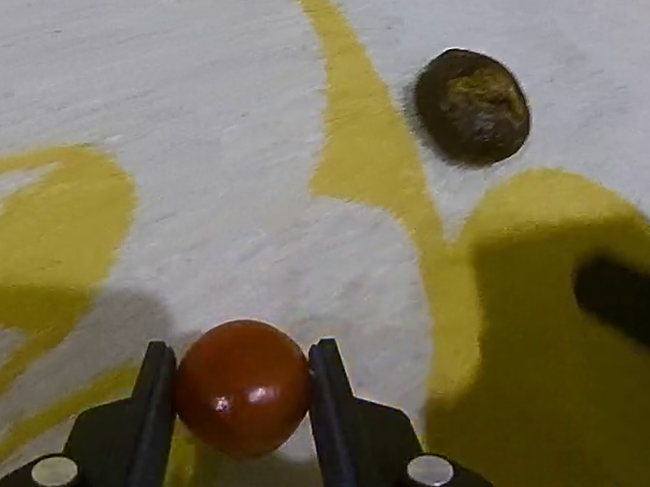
Question: Is the small red tomato seen at (x=239, y=386) or the dark brown fruit seen at (x=470, y=102) wider in reality?
Answer: The dark brown fruit

Question: Would a person carrying the small red tomato seen at (x=239, y=386) over to the dark brown fruit seen at (x=470, y=102) have to move it toward the right or the left side of the photo?
Answer: Right

Question: Quick one: is the small red tomato seen at (x=239, y=386) closer to the lens than the dark brown fruit seen at (x=470, y=102), or farther?
Answer: Closer

Question: in the photo, does the dark brown fruit seen at (x=470, y=102) have to go down or up to get to the small red tomato seen at (x=239, y=386)?
Answer: Down

